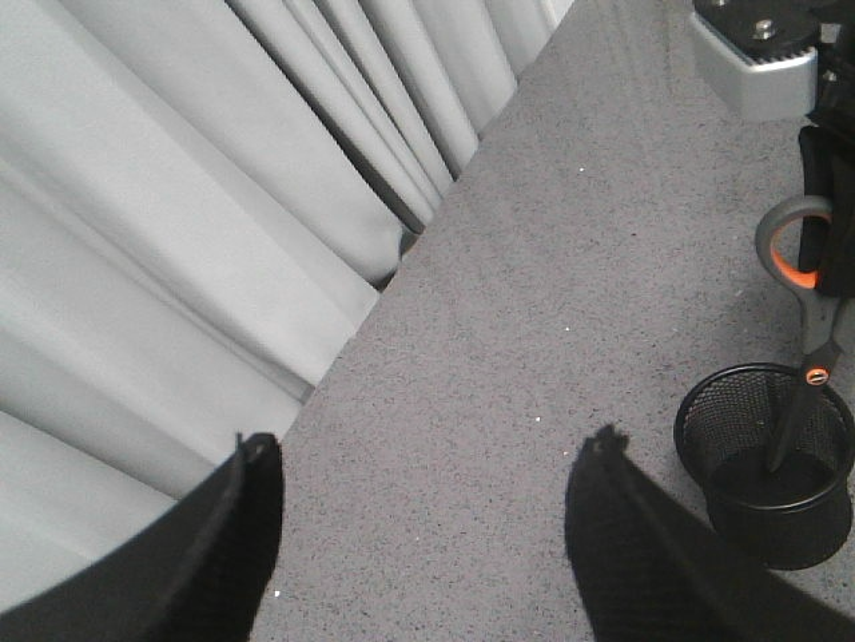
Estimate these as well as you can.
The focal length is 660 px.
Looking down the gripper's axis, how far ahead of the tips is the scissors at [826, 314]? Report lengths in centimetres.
17.2 cm
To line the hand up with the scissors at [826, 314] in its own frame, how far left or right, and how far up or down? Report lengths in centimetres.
17.8 cm to the right, 4.0 cm down
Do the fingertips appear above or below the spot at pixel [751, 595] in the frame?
above
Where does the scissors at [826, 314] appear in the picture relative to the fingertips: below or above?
above
